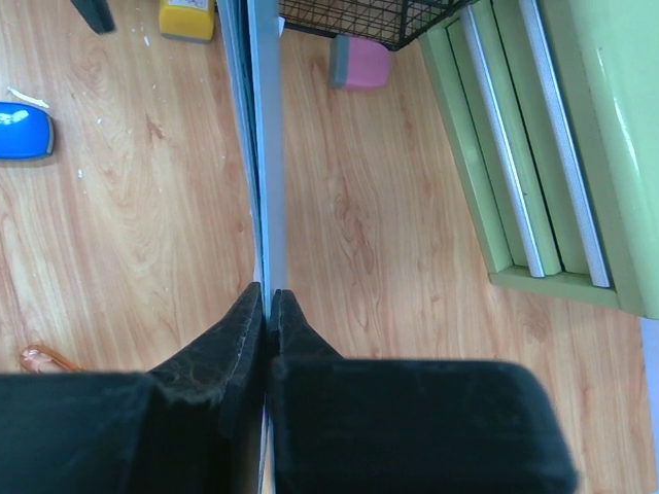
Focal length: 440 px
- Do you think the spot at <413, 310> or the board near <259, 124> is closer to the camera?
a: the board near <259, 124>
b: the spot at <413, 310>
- a: the board near <259, 124>
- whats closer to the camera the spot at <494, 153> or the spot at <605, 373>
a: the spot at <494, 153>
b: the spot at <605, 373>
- a: the spot at <494, 153>
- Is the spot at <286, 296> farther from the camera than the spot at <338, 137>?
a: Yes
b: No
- b: No
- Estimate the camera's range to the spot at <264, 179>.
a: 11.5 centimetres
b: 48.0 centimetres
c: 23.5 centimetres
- a: 11.5 centimetres
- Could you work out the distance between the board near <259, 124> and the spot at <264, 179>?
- 1.4 centimetres
